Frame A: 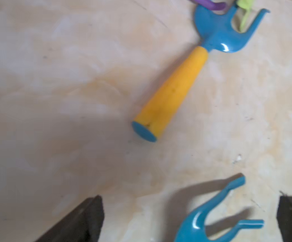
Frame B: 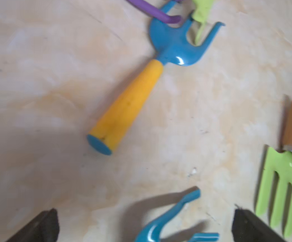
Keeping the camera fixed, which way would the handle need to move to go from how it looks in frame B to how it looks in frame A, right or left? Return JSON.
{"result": "right"}

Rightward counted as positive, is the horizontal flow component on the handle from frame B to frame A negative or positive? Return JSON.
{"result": "positive"}

